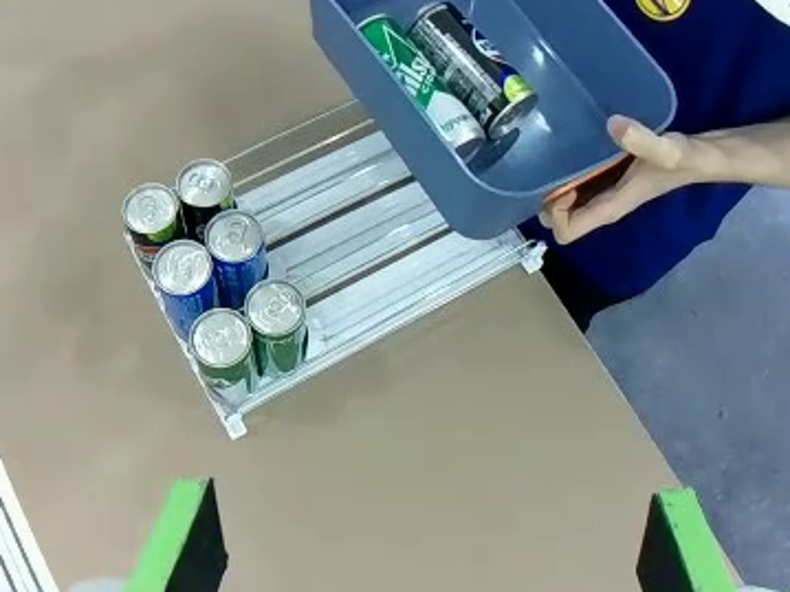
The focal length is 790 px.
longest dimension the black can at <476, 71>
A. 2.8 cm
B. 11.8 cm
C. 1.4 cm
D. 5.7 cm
B. 11.8 cm
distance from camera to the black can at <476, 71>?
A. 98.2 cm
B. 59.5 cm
B. 59.5 cm
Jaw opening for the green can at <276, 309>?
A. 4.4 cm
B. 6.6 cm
A. 4.4 cm
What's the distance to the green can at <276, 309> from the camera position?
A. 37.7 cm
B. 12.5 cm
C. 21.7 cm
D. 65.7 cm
D. 65.7 cm
